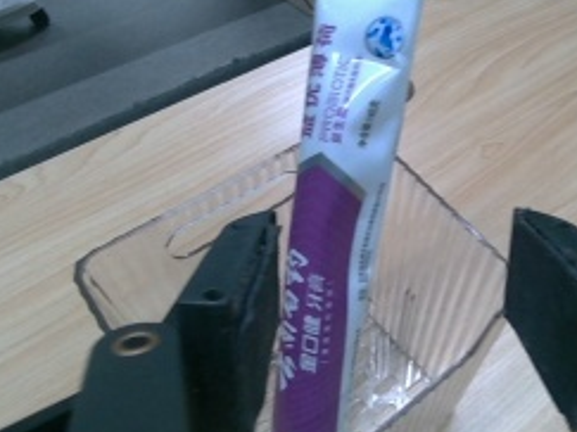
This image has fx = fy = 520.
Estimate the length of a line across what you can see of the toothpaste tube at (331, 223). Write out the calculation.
True span ≈ 3.1 cm
Endpoints: (292, 216), (378, 232)
Span in the image = √((378 - 292)² + (232 - 216)²) = 87 px
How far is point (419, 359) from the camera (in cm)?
24.4
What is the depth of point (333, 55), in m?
0.164
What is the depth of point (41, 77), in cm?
148.1
